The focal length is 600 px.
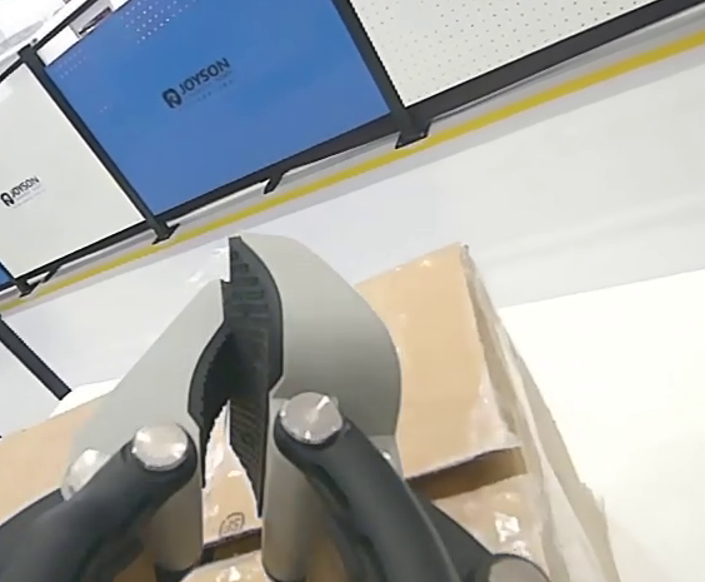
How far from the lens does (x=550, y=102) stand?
211.5 centimetres

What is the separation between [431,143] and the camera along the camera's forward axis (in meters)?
2.342

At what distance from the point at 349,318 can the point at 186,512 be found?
0.123 feet

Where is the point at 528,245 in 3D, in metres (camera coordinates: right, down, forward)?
(0.436, -0.101, 1.636)

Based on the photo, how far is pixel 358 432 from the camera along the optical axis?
0.086 meters

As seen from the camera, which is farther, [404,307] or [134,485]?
[404,307]

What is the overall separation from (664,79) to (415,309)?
77.13 inches

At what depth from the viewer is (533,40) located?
2130 mm

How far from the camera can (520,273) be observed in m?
1.570

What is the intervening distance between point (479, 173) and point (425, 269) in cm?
182.6

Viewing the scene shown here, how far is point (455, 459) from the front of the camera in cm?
17.2

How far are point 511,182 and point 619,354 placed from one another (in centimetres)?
154.4

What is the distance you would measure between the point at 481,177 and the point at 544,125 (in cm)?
27.4

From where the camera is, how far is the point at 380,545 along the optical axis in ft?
0.239

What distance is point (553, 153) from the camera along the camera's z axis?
1886mm

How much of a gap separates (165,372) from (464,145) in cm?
219.4

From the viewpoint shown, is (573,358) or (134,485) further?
(573,358)

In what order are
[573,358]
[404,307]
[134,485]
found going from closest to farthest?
[134,485]
[404,307]
[573,358]

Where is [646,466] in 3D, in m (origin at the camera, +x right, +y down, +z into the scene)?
(0.149, 0.092, 0.343)

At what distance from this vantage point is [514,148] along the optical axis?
2023mm

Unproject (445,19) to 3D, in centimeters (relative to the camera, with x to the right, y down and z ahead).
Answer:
(32.1, -93.3, 213.7)

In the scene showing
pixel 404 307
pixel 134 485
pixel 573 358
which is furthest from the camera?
pixel 573 358
